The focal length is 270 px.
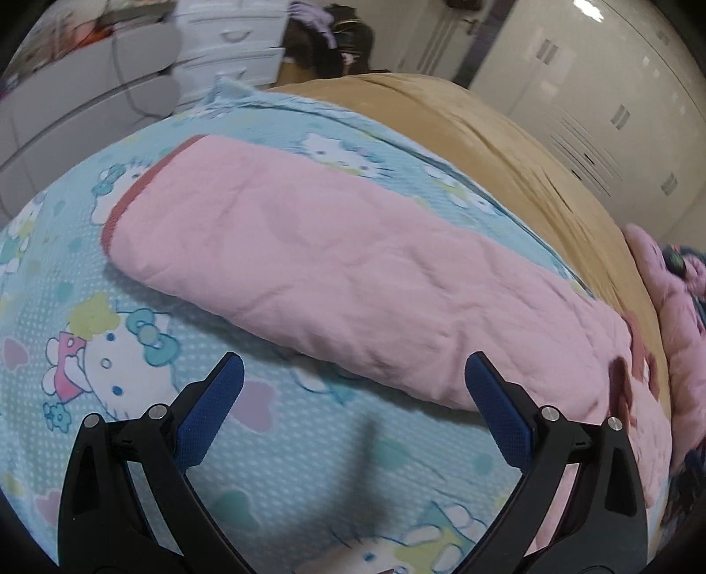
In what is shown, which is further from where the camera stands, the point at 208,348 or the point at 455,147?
the point at 455,147

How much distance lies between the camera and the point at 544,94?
4.457ft

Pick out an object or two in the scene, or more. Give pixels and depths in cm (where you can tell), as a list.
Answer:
- cartoon-cat print blue blanket [133,353]: 12.1 cm
- ribbed cuff [119,208]

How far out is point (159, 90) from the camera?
0.580 m

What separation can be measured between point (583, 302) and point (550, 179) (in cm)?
64.5

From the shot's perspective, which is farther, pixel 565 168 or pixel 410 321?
pixel 565 168

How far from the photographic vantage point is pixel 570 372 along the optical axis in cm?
17.4

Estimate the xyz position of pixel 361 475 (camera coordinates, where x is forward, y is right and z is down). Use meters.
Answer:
(0.133, 0.005, 0.115)

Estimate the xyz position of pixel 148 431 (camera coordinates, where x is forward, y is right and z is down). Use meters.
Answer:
(0.051, -0.056, 0.041)

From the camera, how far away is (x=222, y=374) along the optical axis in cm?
9.2

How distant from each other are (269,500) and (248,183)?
206 millimetres

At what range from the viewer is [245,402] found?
0.136 m

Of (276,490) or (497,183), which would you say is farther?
(497,183)

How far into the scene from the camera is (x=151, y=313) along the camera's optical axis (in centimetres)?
13.9

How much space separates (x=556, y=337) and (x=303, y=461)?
231 millimetres

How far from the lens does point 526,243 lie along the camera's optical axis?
0.333 m

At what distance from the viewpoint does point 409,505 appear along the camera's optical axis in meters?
0.127

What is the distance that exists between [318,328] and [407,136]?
0.362 meters
